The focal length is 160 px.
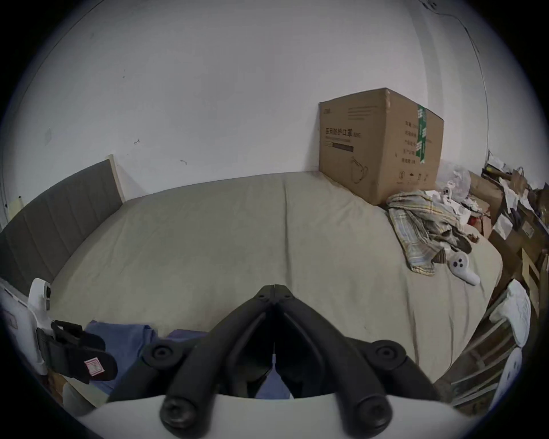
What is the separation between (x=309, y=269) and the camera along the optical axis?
13.34 inches

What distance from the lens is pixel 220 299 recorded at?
0.916ft

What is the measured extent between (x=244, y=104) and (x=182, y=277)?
0.975m

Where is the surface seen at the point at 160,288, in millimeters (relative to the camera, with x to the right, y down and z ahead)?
(-258, 156, 290)

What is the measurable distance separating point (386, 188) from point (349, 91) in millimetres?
828

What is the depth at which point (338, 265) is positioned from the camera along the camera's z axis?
1.125ft

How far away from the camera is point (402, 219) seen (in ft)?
1.469

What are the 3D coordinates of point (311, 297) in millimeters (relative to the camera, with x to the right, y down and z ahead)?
(70, 145, 278)

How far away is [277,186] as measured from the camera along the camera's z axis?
81.7 centimetres

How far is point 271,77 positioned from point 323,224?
0.950 meters

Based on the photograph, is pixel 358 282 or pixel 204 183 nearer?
pixel 358 282

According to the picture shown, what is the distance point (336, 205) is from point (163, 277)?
0.616 metres

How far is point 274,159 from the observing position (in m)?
1.031

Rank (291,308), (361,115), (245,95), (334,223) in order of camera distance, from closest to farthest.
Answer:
(291,308) < (334,223) < (361,115) < (245,95)

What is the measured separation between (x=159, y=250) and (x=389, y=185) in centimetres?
88.7

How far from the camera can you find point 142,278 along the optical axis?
0.308 metres

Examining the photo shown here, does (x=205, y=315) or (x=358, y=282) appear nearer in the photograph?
(x=205, y=315)

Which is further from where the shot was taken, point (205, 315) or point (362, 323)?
point (205, 315)

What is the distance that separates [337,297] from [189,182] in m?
1.067

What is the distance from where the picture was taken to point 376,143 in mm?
524

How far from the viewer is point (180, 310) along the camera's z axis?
0.250 m

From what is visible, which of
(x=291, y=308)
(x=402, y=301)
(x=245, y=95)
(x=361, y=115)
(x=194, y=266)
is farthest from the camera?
(x=245, y=95)

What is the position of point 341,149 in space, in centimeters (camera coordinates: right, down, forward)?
(36.7, -38.4, 78.7)
